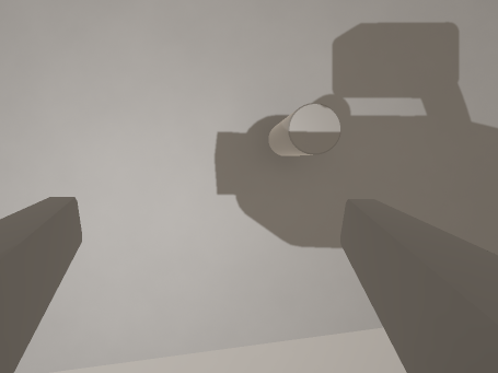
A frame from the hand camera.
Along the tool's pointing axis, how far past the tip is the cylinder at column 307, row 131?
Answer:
About 2.5 in, forward only.
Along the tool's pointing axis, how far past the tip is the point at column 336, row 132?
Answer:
About 2.5 in, forward only.
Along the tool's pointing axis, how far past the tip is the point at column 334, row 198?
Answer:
About 5.1 in, forward only.
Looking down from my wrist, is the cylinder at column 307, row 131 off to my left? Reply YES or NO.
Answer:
NO.
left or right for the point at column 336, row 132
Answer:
Right, as far as I can tell.
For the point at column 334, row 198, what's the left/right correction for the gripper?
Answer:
That's 3.5 in to the right.
